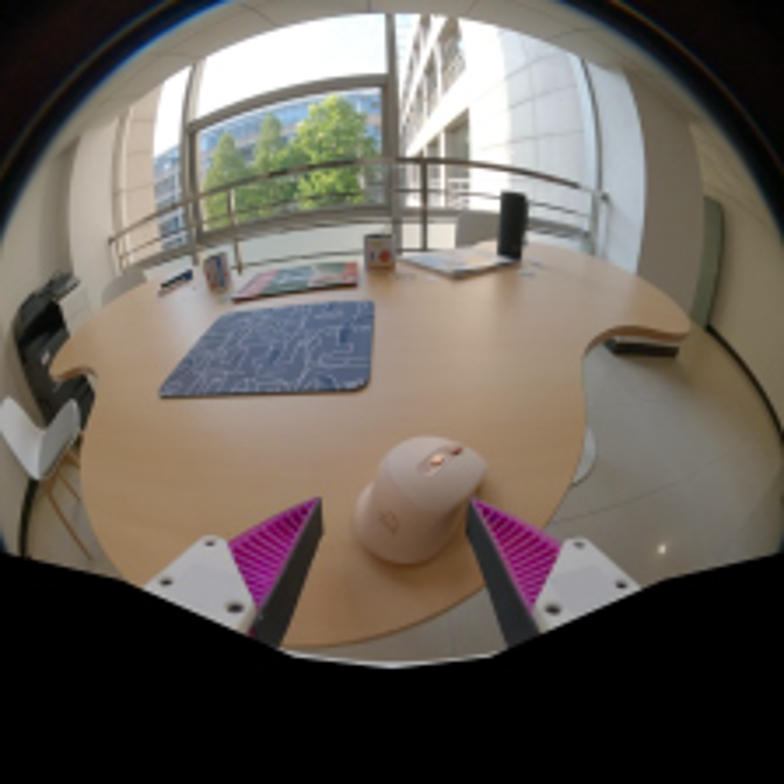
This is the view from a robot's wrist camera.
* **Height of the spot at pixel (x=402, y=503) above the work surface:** 0.039 m
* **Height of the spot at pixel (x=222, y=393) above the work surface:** 0.000 m
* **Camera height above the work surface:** 0.204 m
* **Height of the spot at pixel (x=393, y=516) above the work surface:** 0.033 m
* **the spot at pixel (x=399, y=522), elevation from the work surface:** 0.032 m
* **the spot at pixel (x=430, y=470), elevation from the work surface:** 0.044 m
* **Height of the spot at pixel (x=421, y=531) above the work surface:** 0.029 m
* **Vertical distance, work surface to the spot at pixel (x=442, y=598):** 0.000 m
